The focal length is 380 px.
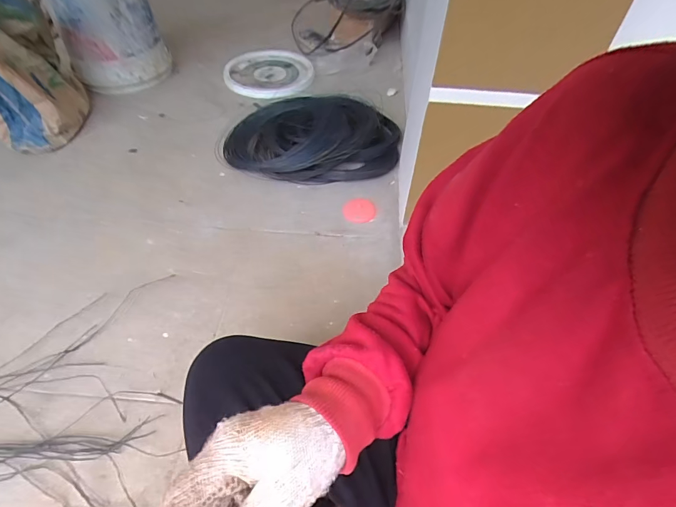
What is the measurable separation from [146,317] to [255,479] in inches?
22.28

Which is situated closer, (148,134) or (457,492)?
(457,492)

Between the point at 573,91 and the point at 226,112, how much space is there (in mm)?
1043

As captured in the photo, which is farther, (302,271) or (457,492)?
(302,271)

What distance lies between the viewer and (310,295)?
75.5 cm

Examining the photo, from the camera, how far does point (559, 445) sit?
181 mm

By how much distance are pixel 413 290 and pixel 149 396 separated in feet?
1.670

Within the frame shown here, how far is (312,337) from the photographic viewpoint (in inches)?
27.89

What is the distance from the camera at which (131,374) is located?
64.4 cm

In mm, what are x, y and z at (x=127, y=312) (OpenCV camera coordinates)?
(-394, 110, 720)

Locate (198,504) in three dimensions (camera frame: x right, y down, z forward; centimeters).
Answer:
(-8.1, 14.6, 22.4)

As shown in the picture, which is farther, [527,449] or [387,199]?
[387,199]

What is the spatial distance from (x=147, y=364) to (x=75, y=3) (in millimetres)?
919

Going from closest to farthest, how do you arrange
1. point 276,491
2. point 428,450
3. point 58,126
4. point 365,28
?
point 276,491 < point 428,450 < point 58,126 < point 365,28

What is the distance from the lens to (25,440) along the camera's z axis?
0.573m

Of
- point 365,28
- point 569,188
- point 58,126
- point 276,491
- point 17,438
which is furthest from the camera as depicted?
point 365,28

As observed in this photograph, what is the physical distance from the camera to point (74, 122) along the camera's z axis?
1.010 metres

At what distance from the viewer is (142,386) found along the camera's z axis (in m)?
0.633

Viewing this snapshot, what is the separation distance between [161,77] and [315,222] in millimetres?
706

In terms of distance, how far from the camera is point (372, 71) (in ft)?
4.390

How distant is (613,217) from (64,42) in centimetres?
131.7

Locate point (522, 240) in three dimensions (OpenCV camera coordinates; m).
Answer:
(0.102, -0.007, 0.213)

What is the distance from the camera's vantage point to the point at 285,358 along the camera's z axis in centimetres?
45.6
